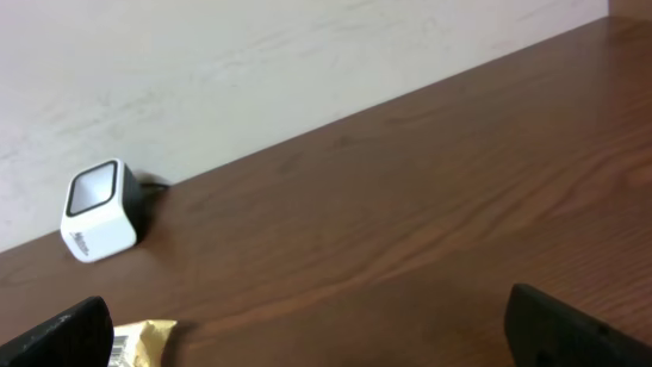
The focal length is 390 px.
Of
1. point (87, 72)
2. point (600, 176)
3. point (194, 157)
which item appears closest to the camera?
point (600, 176)

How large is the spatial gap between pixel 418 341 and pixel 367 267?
0.272 feet

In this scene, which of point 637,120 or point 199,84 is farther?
point 199,84

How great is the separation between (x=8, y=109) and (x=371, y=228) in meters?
0.532

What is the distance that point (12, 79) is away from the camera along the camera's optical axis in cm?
49.8

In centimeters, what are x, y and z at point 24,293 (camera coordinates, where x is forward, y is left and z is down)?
(46.9, 38.9, 14.2)

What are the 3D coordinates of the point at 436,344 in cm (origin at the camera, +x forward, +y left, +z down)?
(26.0, -7.3, 10.7)

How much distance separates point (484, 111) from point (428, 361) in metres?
0.341

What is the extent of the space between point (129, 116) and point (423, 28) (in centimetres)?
44.6

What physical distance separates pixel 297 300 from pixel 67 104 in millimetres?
450

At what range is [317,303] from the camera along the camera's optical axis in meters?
0.319

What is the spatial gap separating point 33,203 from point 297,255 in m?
0.488

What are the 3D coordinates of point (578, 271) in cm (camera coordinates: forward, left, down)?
(27.4, -17.2, 6.0)

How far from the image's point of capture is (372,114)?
58.5cm

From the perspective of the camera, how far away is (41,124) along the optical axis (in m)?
0.531

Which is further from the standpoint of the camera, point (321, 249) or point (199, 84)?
point (199, 84)

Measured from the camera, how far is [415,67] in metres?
0.592

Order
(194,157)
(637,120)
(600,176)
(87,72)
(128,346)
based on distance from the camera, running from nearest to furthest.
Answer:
(128,346) < (600,176) < (637,120) < (87,72) < (194,157)

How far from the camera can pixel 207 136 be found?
585 millimetres

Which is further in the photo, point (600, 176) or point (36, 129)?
point (36, 129)

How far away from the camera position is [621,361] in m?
0.066

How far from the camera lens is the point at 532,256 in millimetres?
296

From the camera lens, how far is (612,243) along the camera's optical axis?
284mm
